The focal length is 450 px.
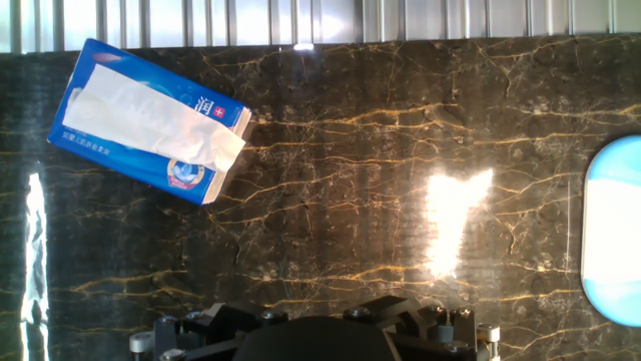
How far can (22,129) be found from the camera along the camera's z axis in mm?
416

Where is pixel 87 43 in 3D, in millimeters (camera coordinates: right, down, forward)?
(-195, -110, 376)

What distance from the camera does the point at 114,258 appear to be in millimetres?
419

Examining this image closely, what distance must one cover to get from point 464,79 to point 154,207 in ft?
1.023

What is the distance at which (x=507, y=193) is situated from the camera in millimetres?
427

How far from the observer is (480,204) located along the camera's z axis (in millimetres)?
427

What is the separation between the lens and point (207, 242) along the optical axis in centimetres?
42.1

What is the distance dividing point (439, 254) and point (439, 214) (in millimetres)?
38

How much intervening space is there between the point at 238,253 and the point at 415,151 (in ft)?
0.625

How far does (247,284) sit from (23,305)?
20.6cm

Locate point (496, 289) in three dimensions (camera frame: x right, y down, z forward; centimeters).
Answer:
(16.3, 10.6, 42.8)

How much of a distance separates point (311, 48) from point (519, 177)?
0.230 meters

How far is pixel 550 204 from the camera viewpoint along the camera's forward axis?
0.428m

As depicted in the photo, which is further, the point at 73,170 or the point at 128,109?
the point at 73,170

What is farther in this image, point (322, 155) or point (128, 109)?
point (322, 155)

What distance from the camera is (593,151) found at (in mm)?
429

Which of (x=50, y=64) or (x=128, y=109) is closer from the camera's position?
(x=128, y=109)

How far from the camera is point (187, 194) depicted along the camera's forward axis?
37.9cm

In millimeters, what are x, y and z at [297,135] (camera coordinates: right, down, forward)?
(-24, -38, 423)

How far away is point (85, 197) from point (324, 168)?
22.0 cm

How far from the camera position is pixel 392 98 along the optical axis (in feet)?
1.395
